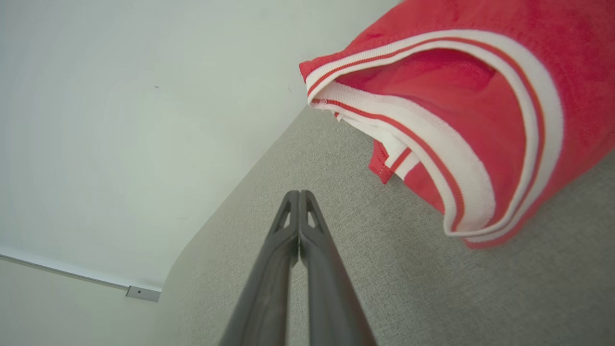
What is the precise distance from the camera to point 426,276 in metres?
0.136

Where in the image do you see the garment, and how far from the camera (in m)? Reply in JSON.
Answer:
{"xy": [471, 116], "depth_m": 0.103}

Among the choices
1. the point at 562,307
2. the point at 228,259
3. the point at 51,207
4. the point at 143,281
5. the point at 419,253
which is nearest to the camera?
the point at 562,307

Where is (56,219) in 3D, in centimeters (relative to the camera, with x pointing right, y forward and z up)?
(-82.3, 73.5, -15.9)

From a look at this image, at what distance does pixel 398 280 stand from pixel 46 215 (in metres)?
1.068

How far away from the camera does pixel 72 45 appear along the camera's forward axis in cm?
45.6

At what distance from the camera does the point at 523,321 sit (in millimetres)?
101

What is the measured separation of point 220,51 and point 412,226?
51.5cm

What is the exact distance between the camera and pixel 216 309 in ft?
0.959

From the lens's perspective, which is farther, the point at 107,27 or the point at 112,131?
the point at 112,131

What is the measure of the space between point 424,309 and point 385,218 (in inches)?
2.36

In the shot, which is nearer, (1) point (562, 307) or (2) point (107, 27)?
(1) point (562, 307)

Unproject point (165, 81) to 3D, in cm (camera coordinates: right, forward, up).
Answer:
(-31.7, 52.0, 20.0)

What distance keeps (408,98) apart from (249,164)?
588 millimetres

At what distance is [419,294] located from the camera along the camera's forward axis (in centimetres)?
13.5

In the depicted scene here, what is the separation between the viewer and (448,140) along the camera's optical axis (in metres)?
0.105

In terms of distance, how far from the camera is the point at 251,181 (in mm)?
424

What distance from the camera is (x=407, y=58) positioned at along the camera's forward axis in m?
0.141
